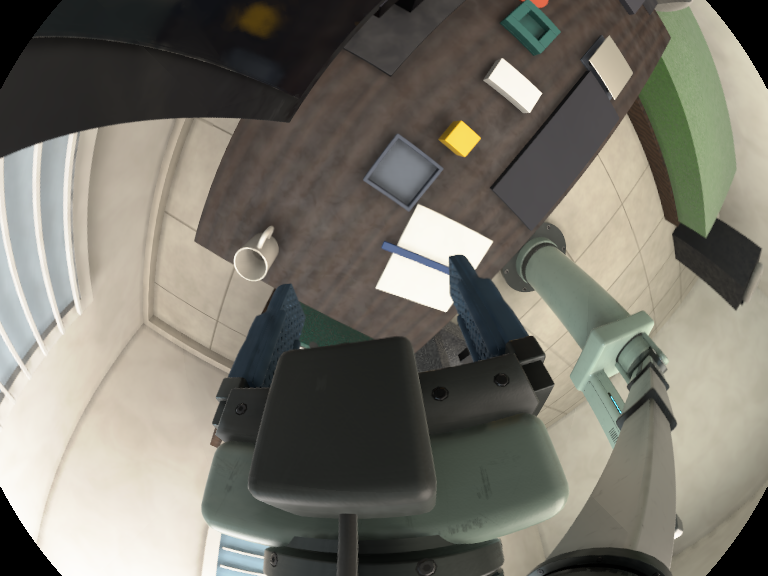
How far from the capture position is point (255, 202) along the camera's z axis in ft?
1.585

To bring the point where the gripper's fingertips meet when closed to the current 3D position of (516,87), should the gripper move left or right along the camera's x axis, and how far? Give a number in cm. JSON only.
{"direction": "right", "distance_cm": 26.1}

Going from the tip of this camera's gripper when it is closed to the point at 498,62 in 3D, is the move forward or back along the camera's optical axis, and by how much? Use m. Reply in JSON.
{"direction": "forward", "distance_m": 0.166}

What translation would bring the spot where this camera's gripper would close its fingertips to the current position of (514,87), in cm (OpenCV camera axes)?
(25.7, -38.3, 19.1)

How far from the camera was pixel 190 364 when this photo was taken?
1.589 metres

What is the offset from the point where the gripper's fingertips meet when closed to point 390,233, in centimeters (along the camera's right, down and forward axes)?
(2.1, -11.6, 38.4)

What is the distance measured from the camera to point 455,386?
0.066 m

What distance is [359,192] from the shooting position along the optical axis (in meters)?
0.491

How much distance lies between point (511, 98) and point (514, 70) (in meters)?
0.062

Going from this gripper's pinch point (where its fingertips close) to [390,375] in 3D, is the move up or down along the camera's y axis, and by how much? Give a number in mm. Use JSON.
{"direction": "down", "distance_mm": 16}

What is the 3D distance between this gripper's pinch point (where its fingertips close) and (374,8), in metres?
0.338

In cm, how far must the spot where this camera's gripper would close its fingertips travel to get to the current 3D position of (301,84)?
23.0

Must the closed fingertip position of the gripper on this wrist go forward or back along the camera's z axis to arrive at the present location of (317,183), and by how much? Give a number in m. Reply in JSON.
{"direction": "forward", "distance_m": 0.317}

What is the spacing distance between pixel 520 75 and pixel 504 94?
5.7 cm

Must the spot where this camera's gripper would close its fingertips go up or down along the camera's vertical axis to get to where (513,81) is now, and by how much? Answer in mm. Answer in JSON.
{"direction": "up", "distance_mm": 394}

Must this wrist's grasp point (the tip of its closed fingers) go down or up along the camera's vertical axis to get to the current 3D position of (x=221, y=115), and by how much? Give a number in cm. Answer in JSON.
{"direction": "up", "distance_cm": 12.0}

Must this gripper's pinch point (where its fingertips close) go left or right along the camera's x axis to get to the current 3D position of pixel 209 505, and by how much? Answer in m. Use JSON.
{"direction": "left", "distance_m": 0.038}

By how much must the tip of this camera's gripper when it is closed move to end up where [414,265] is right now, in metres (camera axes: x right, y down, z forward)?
(0.076, -0.051, 0.423)

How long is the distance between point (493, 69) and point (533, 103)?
10.5 centimetres

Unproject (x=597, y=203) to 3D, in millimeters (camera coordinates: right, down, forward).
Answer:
(1385, -548, 1227)
